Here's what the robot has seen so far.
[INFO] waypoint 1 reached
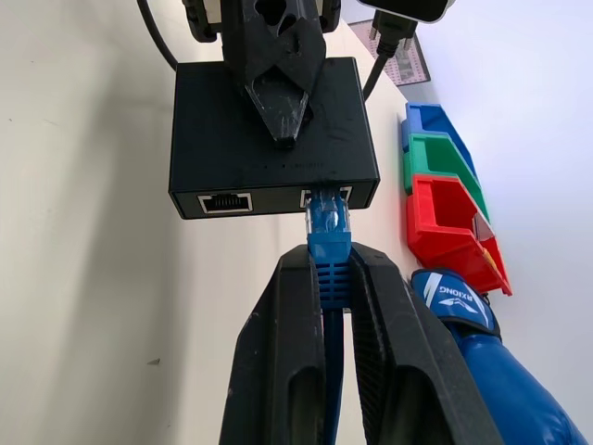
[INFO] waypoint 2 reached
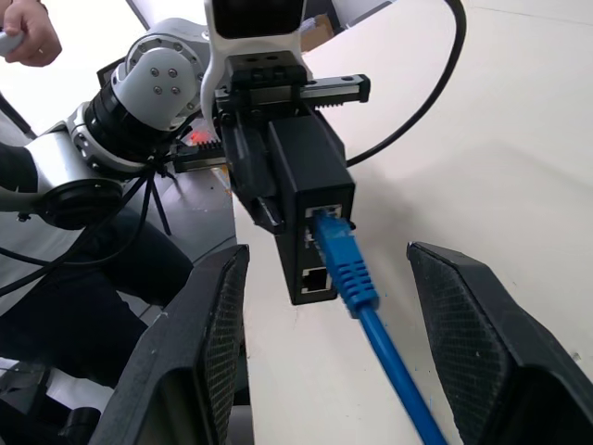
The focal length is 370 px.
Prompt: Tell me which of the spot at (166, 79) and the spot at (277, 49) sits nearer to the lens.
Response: spot at (277, 49)

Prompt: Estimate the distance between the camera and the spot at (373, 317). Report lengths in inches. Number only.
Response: 3.4

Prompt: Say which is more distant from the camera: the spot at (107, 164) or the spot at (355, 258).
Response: spot at (107, 164)

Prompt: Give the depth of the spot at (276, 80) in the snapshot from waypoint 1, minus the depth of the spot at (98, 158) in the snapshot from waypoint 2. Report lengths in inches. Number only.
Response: -6.3

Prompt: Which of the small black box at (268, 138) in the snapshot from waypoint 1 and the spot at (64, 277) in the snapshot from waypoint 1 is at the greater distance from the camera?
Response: spot at (64, 277) in the snapshot from waypoint 1

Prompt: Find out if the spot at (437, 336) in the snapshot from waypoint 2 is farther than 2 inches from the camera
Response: yes

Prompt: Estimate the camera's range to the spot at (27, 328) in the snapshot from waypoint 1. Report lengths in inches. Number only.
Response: 5.5

